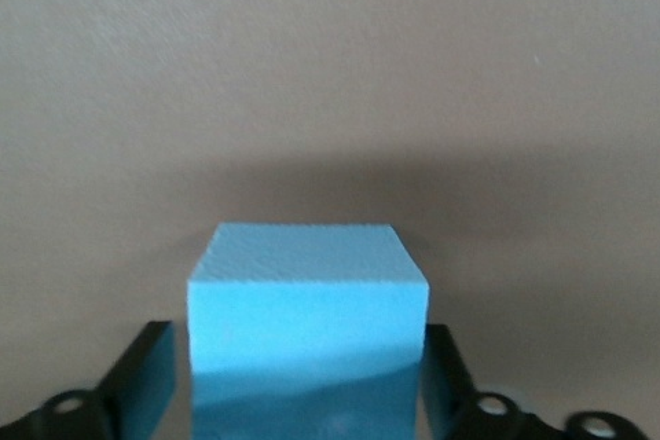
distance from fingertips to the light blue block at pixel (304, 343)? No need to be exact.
0.03 m.

